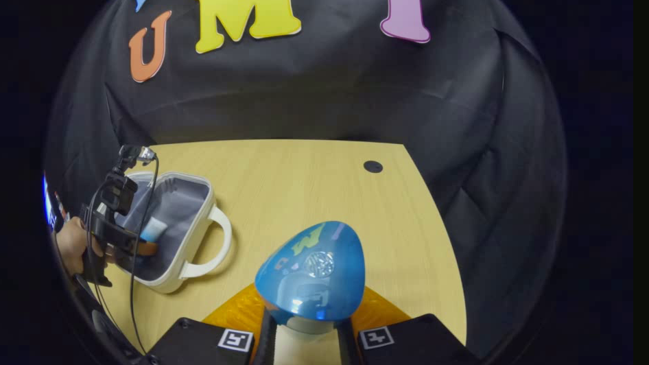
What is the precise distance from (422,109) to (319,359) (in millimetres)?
758

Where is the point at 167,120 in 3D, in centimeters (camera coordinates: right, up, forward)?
(-53.4, 25.8, 61.7)

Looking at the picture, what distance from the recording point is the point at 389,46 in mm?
508

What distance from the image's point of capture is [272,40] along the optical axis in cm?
48.9

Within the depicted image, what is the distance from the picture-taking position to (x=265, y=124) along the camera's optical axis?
2.227 feet

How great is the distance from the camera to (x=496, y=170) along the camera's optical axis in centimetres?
71.3

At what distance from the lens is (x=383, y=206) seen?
0.470 meters

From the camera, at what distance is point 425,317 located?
0.239 ft

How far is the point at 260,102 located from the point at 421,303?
0.690 m

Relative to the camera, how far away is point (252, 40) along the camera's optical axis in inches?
19.09

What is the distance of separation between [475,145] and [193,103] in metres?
1.029

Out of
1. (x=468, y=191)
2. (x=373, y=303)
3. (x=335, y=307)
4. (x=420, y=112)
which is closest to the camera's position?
(x=335, y=307)

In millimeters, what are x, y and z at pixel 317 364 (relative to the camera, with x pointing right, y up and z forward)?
(0, -278, 206)

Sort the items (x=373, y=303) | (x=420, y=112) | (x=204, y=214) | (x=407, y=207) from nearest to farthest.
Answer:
(x=373, y=303) < (x=204, y=214) < (x=407, y=207) < (x=420, y=112)

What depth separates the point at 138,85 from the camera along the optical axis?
503mm

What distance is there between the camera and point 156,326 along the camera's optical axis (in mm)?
207

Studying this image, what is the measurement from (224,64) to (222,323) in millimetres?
697

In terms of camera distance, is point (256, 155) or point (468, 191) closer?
point (256, 155)

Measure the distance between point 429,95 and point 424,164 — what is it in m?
0.302

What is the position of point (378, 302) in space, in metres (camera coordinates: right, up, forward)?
(0.029, -0.069, 0.098)

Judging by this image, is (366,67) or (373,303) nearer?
(373,303)

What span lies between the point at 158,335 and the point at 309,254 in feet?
1.189
